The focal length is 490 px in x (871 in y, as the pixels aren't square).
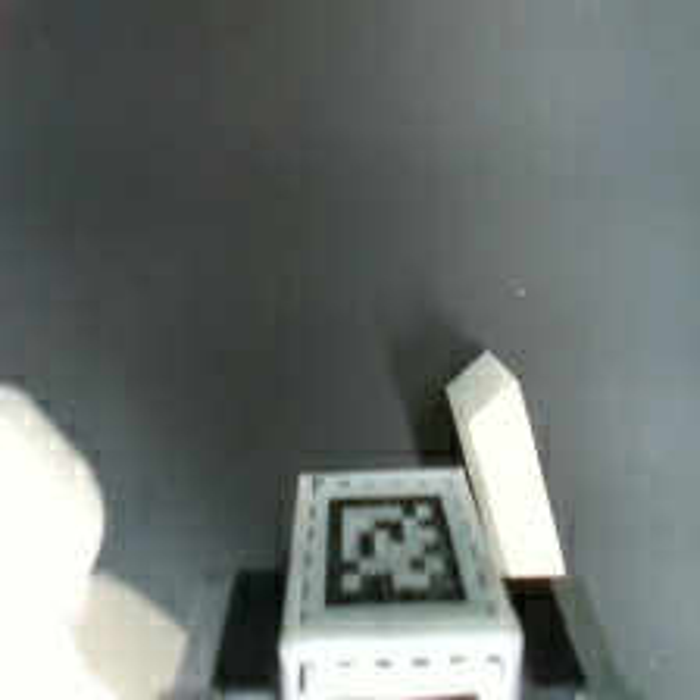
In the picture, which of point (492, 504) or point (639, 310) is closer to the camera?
point (492, 504)

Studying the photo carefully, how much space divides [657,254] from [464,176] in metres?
0.091

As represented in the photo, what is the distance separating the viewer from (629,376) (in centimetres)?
22.5

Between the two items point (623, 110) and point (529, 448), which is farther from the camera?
point (623, 110)

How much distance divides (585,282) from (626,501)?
0.064 meters

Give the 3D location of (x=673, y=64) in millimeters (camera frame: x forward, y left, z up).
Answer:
(210, -135, 67)

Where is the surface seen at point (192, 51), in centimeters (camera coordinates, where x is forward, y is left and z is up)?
(18.8, 6.2, 6.2)

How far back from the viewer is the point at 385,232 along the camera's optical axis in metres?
0.205

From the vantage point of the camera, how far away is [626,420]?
0.227 m

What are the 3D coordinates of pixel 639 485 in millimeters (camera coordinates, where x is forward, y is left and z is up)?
(232, -133, -37)

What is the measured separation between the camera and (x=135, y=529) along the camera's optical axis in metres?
0.207

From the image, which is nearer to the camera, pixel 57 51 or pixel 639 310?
pixel 57 51

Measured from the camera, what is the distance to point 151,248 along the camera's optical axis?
0.639 feet

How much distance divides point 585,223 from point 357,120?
10.2 centimetres

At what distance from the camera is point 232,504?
0.211 m

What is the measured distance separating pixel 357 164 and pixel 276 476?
0.082 m

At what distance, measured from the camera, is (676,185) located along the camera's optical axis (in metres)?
0.217

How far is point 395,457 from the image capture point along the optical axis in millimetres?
217

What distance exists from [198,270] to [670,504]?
0.224m

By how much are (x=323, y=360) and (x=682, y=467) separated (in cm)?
17.3

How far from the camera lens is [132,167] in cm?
19.0
